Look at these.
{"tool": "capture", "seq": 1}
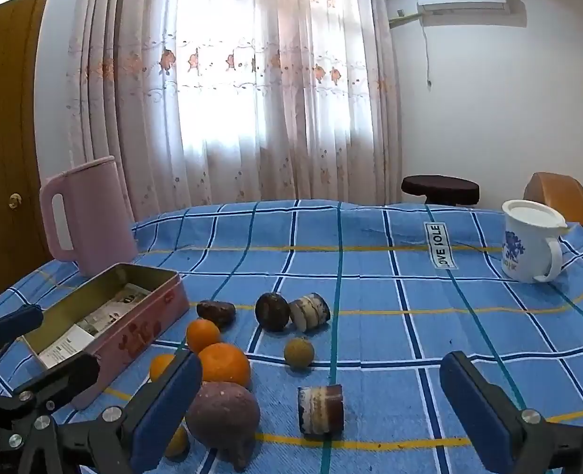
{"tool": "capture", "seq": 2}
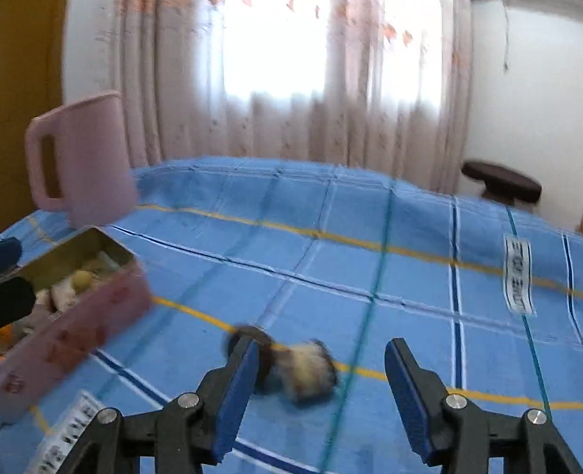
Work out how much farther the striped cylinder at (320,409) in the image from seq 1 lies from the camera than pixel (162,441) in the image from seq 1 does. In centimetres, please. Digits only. 8.9
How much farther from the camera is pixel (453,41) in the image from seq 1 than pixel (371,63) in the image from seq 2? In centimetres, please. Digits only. 48.6
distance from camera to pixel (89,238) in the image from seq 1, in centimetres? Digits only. 45.4
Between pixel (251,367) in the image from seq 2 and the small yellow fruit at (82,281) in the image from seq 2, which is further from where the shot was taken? small yellow fruit at (82,281) in the image from seq 2
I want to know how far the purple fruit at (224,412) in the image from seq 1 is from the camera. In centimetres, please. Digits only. 14.7
